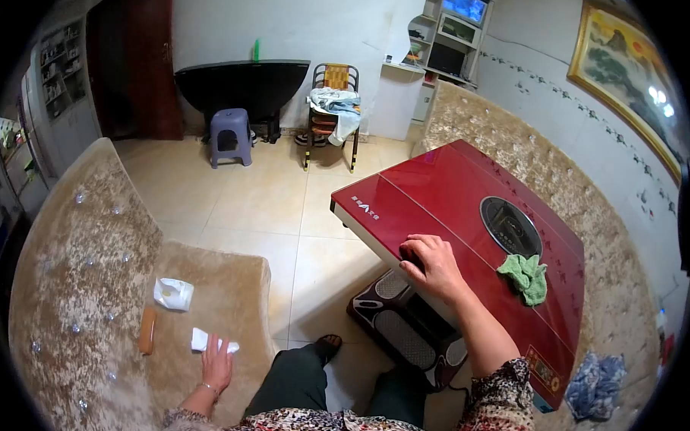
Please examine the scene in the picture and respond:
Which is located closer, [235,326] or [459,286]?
[459,286]

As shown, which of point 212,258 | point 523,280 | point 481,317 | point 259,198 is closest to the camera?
point 481,317

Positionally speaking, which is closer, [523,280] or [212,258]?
[523,280]

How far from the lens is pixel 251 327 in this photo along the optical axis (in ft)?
1.954

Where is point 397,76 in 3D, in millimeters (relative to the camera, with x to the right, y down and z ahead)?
(464, -1215, 1758)

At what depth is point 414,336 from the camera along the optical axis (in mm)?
886

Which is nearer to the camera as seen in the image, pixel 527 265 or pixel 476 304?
pixel 476 304

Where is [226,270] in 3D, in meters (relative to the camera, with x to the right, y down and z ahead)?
(-0.400, 0.187, 0.704)

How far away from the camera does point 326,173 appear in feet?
5.727

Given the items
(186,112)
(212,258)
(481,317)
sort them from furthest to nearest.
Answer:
(186,112) > (212,258) > (481,317)

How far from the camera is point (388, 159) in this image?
1.975 meters

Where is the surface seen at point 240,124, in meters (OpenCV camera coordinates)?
(-0.776, -0.681, 1.535)

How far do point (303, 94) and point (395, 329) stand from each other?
1855mm

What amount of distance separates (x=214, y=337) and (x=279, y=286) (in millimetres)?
546

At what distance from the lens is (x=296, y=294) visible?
1.059m

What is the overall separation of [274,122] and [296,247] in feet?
3.993

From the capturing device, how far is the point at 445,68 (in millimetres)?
2302

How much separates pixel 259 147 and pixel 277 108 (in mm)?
369

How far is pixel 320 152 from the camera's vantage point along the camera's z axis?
1.961 m

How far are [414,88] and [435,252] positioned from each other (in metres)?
2.025

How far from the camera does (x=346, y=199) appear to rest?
0.550 metres

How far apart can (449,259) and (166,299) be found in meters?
0.787

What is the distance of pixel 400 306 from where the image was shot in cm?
94.8
